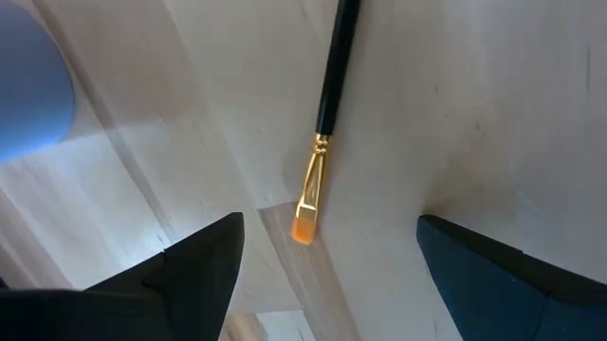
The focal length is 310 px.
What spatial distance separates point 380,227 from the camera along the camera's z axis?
0.109 m

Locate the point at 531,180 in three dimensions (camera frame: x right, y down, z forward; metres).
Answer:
(0.068, 0.002, 0.092)

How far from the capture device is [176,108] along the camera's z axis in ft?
0.348

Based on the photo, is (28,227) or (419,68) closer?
(419,68)

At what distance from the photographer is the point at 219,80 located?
0.099m

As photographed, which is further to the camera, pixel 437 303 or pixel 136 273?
pixel 437 303

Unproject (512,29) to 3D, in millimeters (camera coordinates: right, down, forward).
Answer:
(52, -37, 77)

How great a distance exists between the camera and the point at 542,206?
94 millimetres

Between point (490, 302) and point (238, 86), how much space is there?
92mm

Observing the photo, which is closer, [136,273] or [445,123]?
[136,273]

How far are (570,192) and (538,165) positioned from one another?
0.044ft

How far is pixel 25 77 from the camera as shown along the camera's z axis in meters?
0.104

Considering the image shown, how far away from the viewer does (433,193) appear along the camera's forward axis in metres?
0.100

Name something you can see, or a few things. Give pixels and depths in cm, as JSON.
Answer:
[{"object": "thin brush", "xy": [322, 142], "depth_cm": 9.9}]

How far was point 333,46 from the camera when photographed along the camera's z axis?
86 millimetres

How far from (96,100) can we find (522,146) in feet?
0.469

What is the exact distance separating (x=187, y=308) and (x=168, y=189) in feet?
0.219

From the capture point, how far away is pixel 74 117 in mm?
117
